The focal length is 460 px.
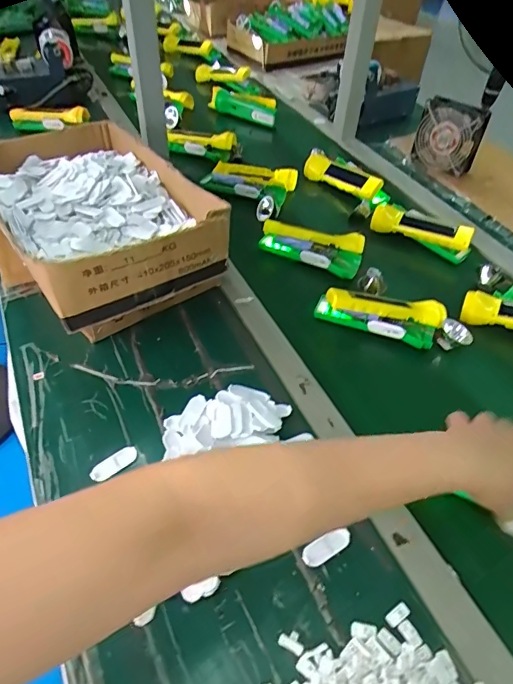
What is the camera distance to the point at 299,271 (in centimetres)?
79.4

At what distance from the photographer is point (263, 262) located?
81.0cm

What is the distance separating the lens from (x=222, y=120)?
4.379 ft

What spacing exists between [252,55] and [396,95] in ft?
2.70

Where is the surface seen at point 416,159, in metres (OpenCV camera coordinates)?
(0.375, -0.429, 1.087)

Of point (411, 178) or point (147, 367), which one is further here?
point (411, 178)

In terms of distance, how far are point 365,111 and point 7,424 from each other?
4.405 ft

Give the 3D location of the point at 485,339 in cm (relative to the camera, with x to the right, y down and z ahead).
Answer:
(33.1, -0.3, 67.1)

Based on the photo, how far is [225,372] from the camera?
0.59 meters

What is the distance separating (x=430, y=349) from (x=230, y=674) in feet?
1.53

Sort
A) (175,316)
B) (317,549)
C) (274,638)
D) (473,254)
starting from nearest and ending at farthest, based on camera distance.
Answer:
(274,638) → (317,549) → (175,316) → (473,254)

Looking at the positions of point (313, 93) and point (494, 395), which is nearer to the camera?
point (494, 395)

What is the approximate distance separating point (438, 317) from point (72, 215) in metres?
0.55

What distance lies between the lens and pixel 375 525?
0.46 m

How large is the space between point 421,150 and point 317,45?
103.3 cm

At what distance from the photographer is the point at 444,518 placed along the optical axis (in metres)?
0.52

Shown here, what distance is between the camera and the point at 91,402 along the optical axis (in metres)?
0.56

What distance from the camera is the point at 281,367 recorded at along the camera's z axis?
62.9cm

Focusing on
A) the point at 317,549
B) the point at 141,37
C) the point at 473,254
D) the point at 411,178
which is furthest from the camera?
the point at 411,178

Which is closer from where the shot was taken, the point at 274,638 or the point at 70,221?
the point at 274,638

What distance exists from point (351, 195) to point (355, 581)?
2.520 feet

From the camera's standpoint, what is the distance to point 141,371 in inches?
23.38

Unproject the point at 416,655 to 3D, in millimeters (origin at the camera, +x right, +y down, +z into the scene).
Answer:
(132, 258, 382)
